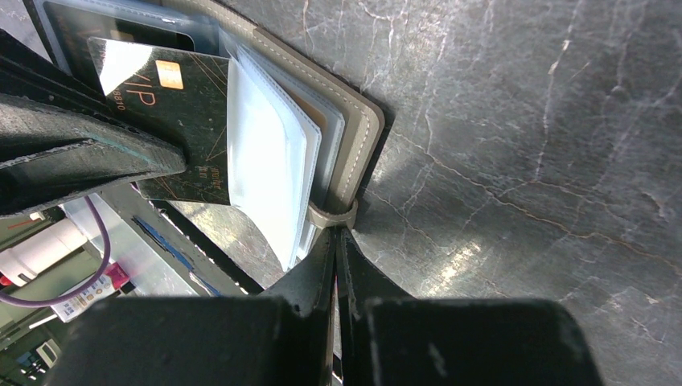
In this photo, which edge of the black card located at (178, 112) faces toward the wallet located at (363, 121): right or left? Right.
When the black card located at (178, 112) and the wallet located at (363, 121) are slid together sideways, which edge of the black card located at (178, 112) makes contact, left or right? Right.
